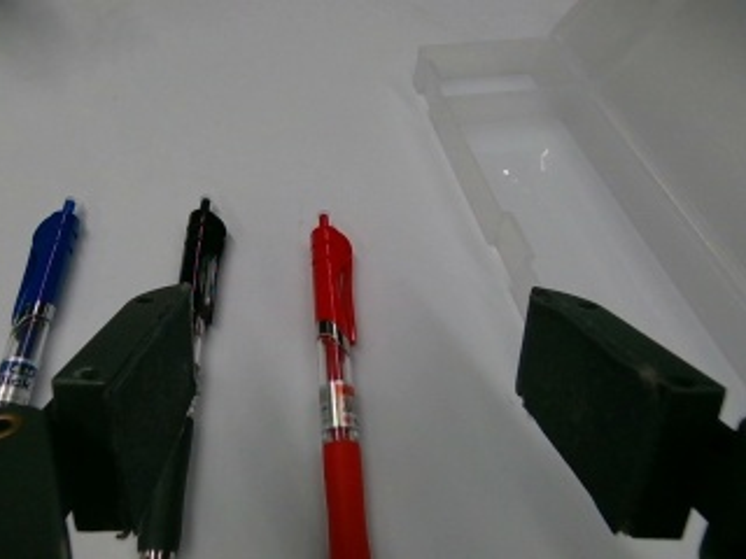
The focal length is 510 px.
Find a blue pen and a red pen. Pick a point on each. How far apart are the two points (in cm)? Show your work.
Blue pen: at (33, 306), depth ≈ 17.9 cm
Red pen: at (334, 385), depth ≈ 16.4 cm
Offset in the image plane ≈ 10.9 cm
Depth offset = 17.9 - 16.4 = 1.5 cm
Straight-line distance = √(offset in the image plane² + depth offset²) = √(10.9² + 1.5²) = 11.0 cm
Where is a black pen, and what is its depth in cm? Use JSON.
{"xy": [201, 264], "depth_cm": 19.3}
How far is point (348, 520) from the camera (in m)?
0.14
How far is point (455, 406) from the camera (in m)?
0.17
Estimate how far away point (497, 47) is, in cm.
26.8
